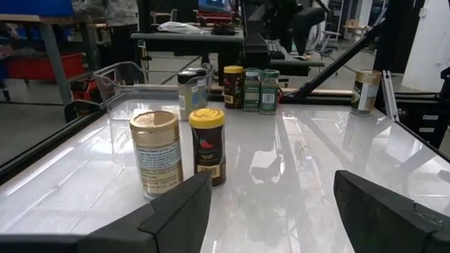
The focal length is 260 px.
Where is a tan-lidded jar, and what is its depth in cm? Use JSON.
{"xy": [156, 152], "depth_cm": 31.4}
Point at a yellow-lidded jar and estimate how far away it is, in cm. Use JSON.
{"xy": [207, 147], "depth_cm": 34.9}
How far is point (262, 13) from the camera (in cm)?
52.4
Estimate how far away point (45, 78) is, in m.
2.80
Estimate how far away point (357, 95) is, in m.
0.66
